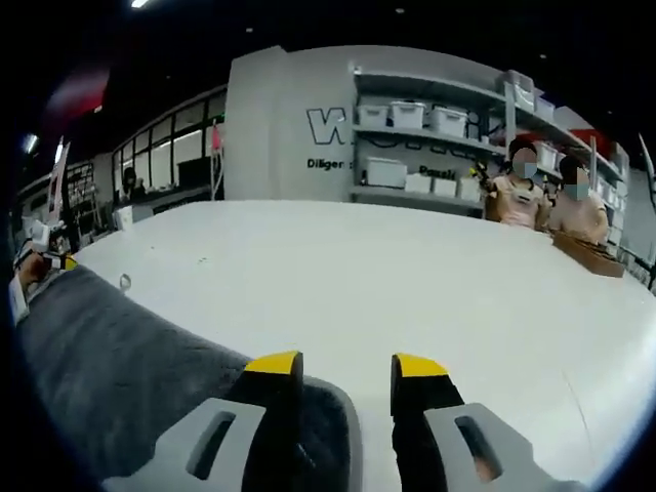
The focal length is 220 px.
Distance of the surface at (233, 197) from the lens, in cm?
258.0 cm.
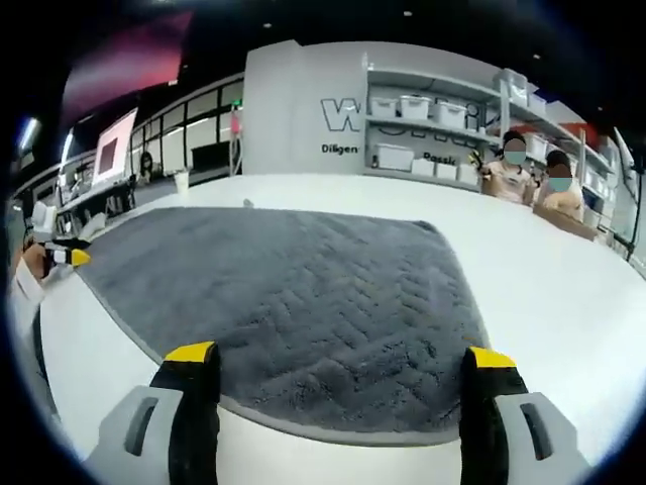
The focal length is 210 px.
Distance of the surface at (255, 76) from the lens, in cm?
205.8 cm.
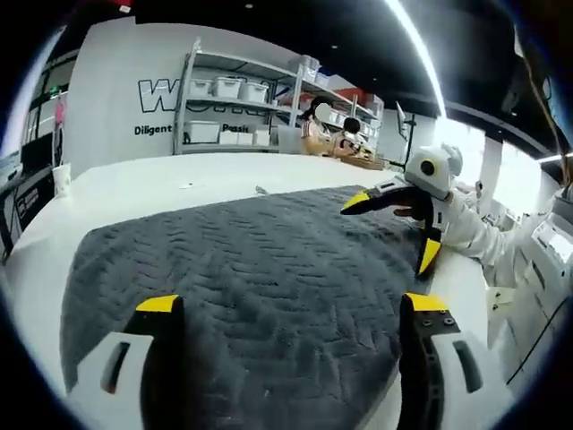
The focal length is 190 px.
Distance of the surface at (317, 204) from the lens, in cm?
38.1 cm.
